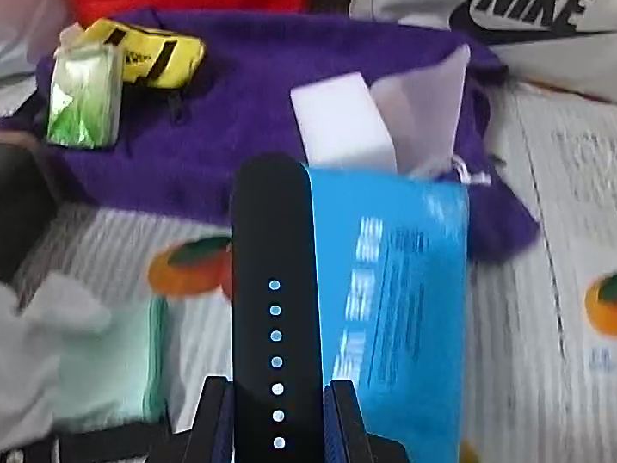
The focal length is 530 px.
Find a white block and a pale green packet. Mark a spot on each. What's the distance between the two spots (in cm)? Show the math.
White block: at (342, 118), depth ≈ 31.2 cm
Pale green packet: at (85, 101), depth ≈ 34.8 cm
Gap in the image plane ≈ 17.8 cm
Depth gap = 34.8 - 31.2 = 3.6 cm
Total distance = √(gap in the image plane² + depth gap²) = √(17.8² + 3.6²) = 18.2 cm
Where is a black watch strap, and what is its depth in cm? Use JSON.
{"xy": [277, 363], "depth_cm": 11.7}
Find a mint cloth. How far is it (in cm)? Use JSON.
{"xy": [114, 363], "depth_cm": 26.0}
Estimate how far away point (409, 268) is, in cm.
21.2
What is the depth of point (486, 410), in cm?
22.8
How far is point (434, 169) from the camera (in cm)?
28.6
